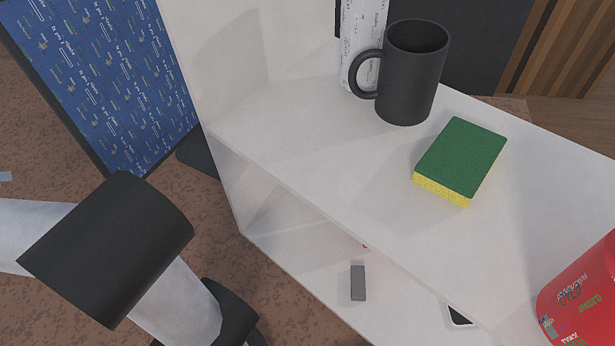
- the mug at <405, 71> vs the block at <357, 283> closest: mug
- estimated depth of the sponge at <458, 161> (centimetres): 39
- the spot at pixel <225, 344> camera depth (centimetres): 40
